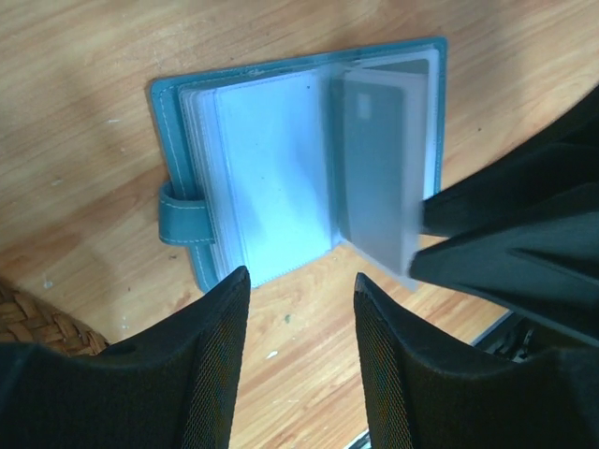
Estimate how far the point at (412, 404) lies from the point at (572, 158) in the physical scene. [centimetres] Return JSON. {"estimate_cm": 12.3}
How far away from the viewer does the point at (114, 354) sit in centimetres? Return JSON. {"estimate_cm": 7.5}
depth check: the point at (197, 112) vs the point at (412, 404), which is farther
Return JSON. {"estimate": "point at (197, 112)"}
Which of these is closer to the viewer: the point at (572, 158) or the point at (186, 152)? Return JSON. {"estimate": "point at (572, 158)"}
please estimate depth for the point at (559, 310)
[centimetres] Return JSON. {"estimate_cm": 14.5}
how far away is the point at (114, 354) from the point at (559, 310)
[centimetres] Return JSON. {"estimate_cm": 14.7}
